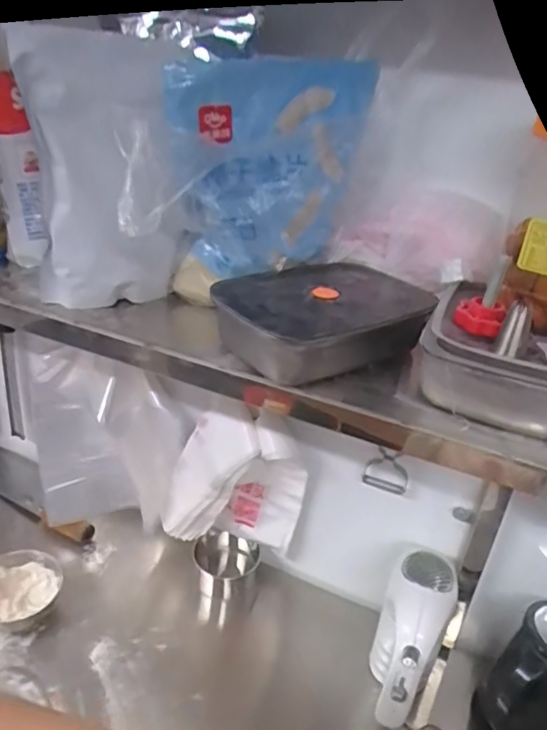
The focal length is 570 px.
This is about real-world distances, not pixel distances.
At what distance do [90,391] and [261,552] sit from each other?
1.123 feet

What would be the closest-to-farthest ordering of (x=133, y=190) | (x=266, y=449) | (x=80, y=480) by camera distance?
(x=133, y=190), (x=266, y=449), (x=80, y=480)

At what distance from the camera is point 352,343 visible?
45.2 cm

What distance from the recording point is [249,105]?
47.8cm

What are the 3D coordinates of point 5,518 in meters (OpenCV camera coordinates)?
(-0.474, 0.271, 1.006)

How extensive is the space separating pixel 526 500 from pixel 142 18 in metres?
0.647

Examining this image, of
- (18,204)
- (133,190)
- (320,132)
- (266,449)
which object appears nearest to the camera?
(133,190)

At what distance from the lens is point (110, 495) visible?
85.0cm

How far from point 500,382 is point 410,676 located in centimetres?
39.4

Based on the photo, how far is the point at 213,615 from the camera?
32.84 inches

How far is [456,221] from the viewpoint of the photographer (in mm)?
522

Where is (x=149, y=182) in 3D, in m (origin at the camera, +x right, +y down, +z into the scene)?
(-0.098, -0.144, 0.449)

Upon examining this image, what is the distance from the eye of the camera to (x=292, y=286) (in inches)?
20.05

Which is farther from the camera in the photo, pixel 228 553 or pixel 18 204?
pixel 228 553

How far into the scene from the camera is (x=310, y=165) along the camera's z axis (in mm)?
505

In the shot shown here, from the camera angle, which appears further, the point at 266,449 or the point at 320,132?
the point at 266,449

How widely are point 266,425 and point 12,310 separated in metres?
0.322

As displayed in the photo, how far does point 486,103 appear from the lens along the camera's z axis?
52.2 cm

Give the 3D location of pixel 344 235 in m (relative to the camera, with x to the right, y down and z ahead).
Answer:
(0.071, -0.129, 0.569)

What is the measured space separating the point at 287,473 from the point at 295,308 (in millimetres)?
361

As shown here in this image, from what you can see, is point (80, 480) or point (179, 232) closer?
point (179, 232)

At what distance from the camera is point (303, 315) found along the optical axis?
0.456 m

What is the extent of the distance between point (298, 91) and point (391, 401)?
0.271 metres
